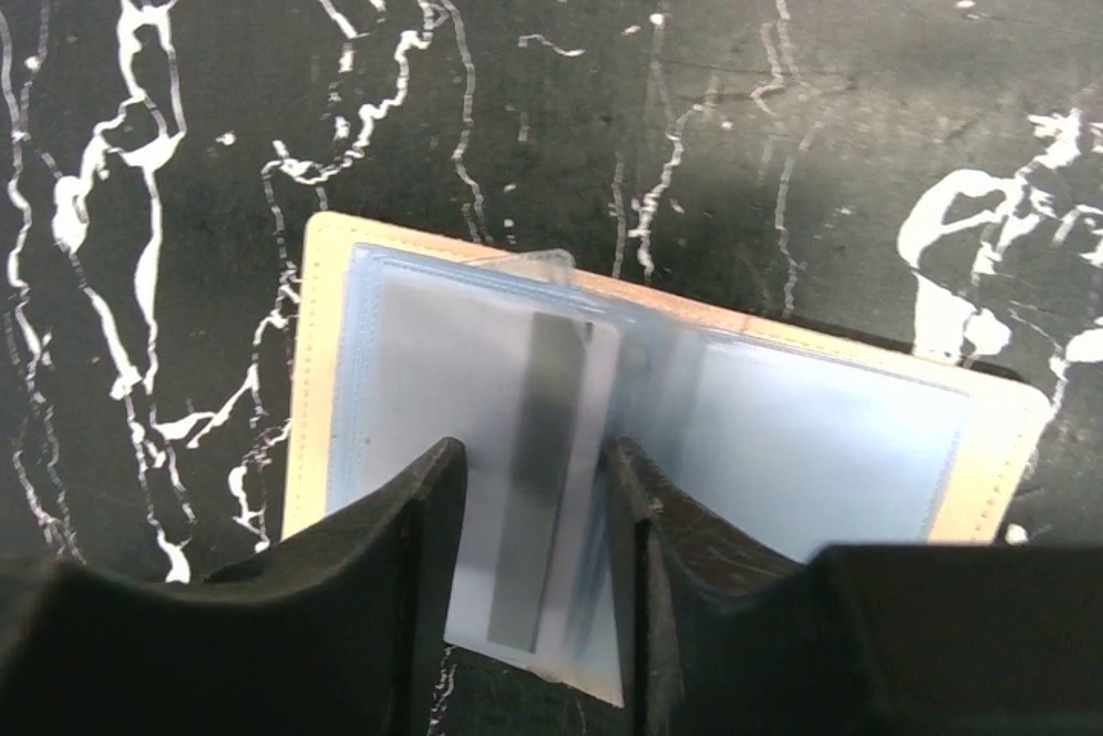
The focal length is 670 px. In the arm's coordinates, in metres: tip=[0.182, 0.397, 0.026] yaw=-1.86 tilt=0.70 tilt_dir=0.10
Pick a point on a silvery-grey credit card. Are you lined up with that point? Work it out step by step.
Silvery-grey credit card: at (558, 385)
Going straight down, the gripper lands at: (540, 444)
Error right in the image ≈ 0.005 m
Error up in the image ≈ 0.014 m
Image right, in the arm's axes = (cos(yaw), sin(yaw)) = (cos(-1.86), sin(-1.86)) = (-0.285, -0.958)
Image up, in the arm's axes = (-sin(yaw), cos(yaw)) = (0.958, -0.285)
Move = error right × image right + error up × image up = 0.005 × (-0.285, -0.958) + 0.014 × (0.958, -0.285) = (0.012, -0.009) m
New position = tip + move = (0.182, 0.397) + (0.012, -0.009) = (0.194, 0.388) m
Distance to move = √(0.012² + (-0.009)²) = 0.015 m
Lined up (within 0.02 m)? 0.015 < 0.02, so yes
